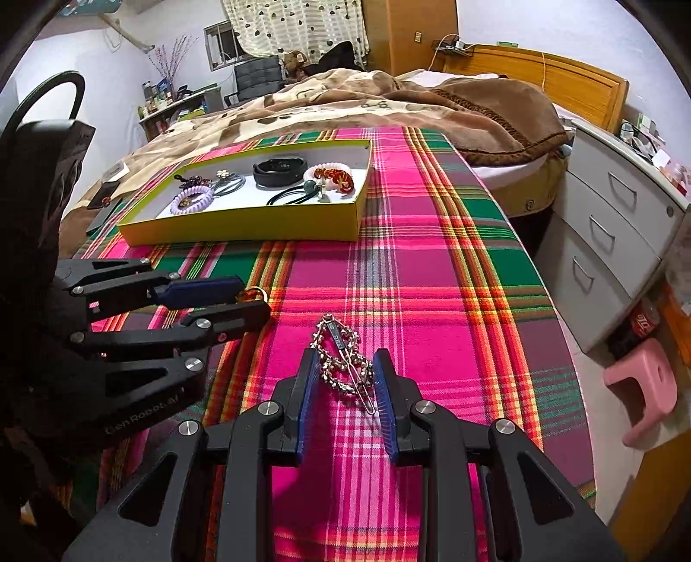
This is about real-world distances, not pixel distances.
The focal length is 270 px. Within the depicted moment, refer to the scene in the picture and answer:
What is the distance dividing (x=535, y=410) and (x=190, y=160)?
2.075 ft

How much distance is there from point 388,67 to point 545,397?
2220 millimetres

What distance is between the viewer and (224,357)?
14.1 cm

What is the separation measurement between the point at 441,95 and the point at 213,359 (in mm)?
1066

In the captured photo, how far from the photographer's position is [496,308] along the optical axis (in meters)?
0.144

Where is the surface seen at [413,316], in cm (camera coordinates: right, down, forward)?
(4.0, 1.5, 14.8)

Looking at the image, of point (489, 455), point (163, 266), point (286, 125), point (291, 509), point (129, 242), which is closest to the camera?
point (489, 455)

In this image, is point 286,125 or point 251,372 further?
point 286,125

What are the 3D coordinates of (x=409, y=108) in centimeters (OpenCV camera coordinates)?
(23.3, -64.3, 76.3)

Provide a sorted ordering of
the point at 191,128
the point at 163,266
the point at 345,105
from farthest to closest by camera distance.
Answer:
the point at 191,128, the point at 345,105, the point at 163,266

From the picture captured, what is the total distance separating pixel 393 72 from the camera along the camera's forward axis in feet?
4.726

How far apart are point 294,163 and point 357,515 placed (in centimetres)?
32.5

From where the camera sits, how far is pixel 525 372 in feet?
0.377

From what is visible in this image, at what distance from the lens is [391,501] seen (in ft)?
0.280

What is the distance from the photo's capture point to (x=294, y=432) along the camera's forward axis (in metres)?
0.071

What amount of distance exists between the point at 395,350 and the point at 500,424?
7.5 cm

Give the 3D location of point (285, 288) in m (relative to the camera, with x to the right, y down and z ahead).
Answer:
(-0.038, -0.001, 0.172)

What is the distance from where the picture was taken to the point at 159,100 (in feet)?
5.182

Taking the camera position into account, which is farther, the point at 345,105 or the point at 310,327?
the point at 345,105

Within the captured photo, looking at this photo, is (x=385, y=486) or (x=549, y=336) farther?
(x=549, y=336)

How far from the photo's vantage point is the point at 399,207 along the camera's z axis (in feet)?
0.730

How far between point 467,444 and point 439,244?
0.150 meters

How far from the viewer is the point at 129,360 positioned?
79 mm
